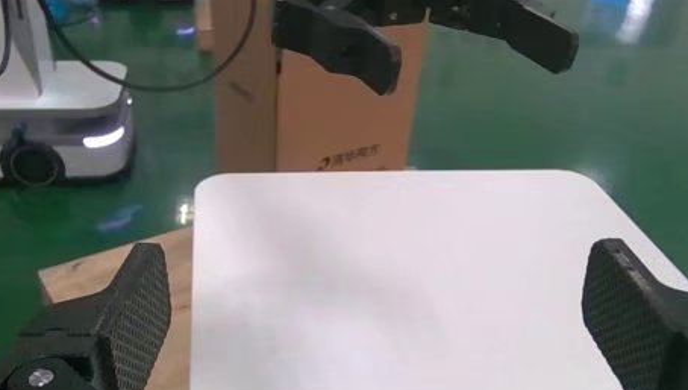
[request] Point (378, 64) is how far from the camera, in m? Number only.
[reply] 0.29
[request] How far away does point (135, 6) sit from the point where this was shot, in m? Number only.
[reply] 3.85
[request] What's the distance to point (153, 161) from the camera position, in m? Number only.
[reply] 2.38
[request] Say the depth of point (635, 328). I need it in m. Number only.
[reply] 0.12
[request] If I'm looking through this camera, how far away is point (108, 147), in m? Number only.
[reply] 2.23
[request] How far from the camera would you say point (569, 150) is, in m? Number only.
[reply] 2.52
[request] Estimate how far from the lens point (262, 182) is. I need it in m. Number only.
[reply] 0.92
